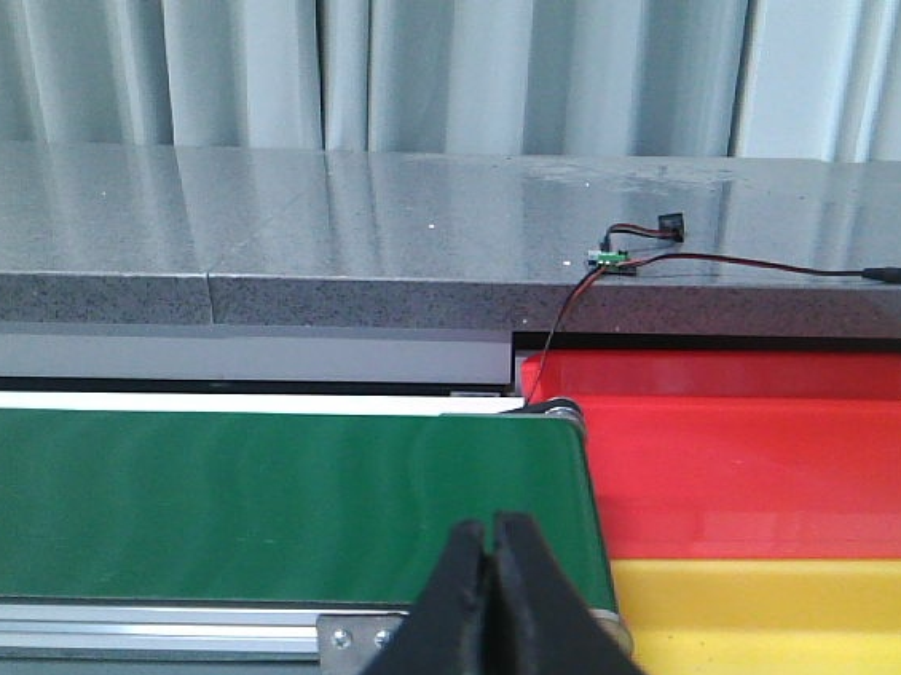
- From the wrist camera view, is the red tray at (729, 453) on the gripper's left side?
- No
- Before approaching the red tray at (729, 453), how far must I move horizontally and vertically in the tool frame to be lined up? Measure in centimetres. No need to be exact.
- The in-plane displacement from the gripper axis to the red tray at (729, 453) amounts to 16 cm to the right and 17 cm down.
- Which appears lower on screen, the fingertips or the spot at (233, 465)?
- In the camera image, the fingertips appear lower than the spot at (233, 465).
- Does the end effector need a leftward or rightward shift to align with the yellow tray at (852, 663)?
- The answer is right.
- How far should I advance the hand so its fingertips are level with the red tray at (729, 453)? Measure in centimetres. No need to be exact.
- Approximately 38 cm.
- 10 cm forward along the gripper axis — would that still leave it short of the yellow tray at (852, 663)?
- Yes
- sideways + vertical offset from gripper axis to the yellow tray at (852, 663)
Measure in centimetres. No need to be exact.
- You'd move 16 cm to the right and 18 cm down.
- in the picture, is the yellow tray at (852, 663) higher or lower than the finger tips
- The yellow tray at (852, 663) is lower in the picture.
